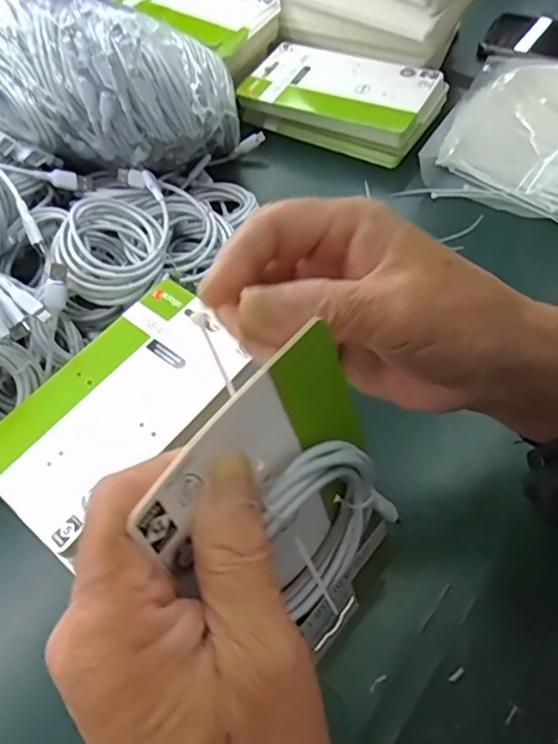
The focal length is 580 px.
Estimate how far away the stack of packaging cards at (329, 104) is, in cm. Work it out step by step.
Edge pixels: (239, 86), (431, 123)
Real size ≈ 19.6 cm
Apparent size = √((431 − 239)² + (123 − 86)²) = 196 px
Distance from the camera = focal length × real size ÷ apparent size = 580 × 19.6 ÷ 196 = 58.0 cm
